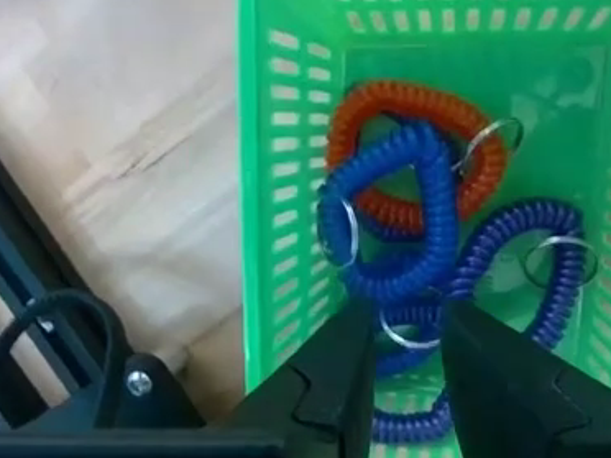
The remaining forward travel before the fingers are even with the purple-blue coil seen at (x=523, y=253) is 6.8 cm.
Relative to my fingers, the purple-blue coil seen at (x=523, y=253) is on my right.
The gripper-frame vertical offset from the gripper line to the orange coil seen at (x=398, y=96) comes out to 3.9 cm up.
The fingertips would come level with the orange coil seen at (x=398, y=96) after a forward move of 7.4 cm.
